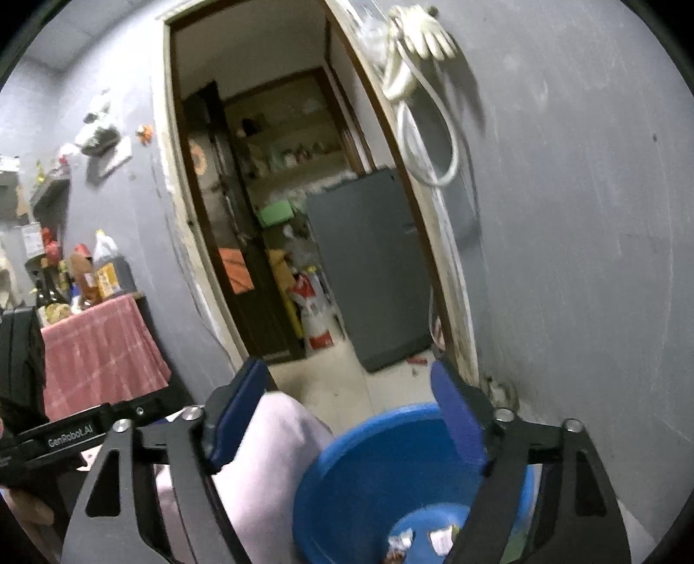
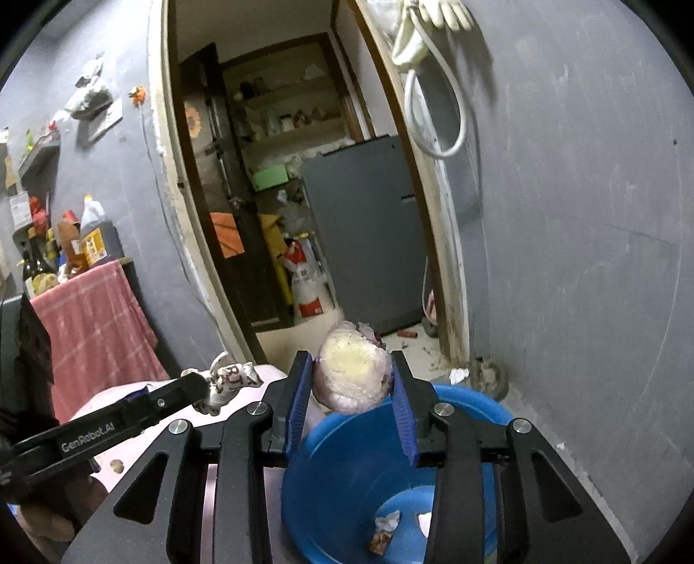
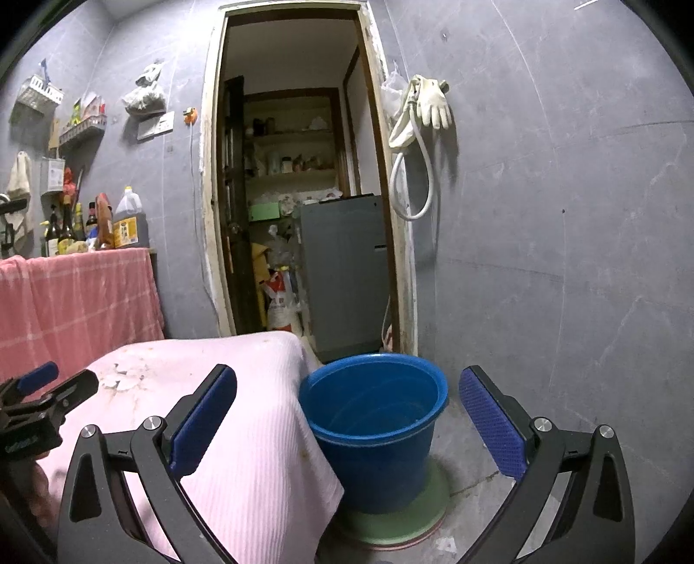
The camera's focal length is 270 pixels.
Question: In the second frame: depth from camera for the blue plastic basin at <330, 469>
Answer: 11.9 inches

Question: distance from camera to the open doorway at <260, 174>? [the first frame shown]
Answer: 72.1 inches

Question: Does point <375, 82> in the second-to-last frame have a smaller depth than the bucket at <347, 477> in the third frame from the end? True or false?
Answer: false

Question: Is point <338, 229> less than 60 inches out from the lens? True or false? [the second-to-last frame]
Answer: true

